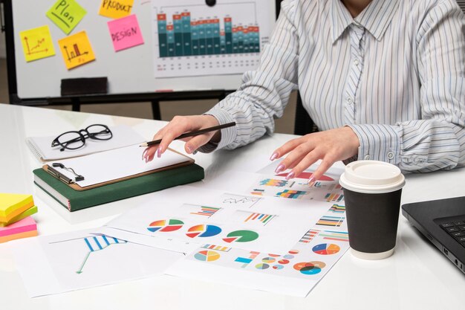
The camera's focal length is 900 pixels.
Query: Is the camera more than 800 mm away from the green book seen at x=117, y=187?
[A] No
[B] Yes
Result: [B]
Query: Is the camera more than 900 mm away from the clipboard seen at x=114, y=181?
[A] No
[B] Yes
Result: [B]
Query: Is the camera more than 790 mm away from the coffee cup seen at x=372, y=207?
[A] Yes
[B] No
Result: [A]
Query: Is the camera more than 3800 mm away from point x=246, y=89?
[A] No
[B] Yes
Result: [A]
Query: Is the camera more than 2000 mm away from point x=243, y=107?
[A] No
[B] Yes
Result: [A]
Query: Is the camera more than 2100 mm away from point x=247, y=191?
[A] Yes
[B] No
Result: [B]
